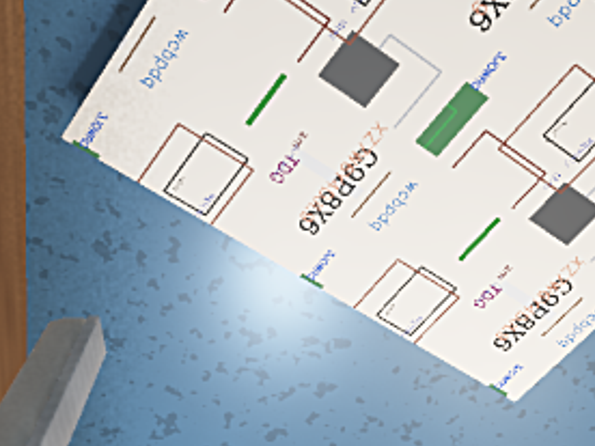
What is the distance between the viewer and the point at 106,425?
0.333 m

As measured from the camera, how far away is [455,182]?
9.98 inches

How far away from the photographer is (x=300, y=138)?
24.7 centimetres

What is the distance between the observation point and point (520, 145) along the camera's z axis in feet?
0.807

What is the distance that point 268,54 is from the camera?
23.3 centimetres

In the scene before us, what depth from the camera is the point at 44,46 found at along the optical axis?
0.248 m

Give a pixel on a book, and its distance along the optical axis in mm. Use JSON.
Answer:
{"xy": [412, 102], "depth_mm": 239}

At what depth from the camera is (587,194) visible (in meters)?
0.255

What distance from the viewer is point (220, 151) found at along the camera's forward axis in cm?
25.0
